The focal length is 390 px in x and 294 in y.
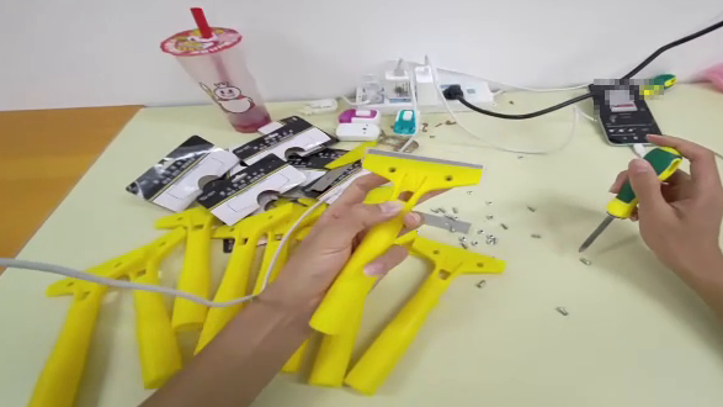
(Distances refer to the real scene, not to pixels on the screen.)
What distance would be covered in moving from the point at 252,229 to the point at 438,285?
0.726ft

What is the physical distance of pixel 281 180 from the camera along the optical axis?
1.639 feet

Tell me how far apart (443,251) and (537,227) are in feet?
0.39

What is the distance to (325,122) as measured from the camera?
1.959 feet

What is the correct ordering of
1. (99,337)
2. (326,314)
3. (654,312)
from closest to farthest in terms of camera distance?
(326,314) < (654,312) < (99,337)

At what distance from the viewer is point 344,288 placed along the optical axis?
1.024 feet

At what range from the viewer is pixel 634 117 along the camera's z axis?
0.50 meters

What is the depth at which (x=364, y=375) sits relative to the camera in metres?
0.35

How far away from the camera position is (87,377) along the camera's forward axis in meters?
0.41

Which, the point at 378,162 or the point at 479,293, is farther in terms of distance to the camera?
the point at 479,293

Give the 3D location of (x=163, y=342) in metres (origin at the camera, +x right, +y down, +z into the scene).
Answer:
(-0.167, 0.156, 0.398)

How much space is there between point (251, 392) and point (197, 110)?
0.64 metres

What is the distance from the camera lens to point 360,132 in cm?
55.8

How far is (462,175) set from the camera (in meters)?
0.31

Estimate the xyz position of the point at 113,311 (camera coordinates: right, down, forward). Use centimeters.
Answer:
(-23.7, 13.5, 45.2)

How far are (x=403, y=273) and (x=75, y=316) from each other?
1.015ft

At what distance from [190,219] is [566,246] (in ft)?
1.41

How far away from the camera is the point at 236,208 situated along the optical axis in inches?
19.09

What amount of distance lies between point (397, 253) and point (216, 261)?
24.7 centimetres

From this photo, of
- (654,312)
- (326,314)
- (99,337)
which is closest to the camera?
(326,314)

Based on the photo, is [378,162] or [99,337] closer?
[378,162]

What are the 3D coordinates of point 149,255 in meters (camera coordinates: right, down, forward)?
(-0.217, 0.067, 0.467)
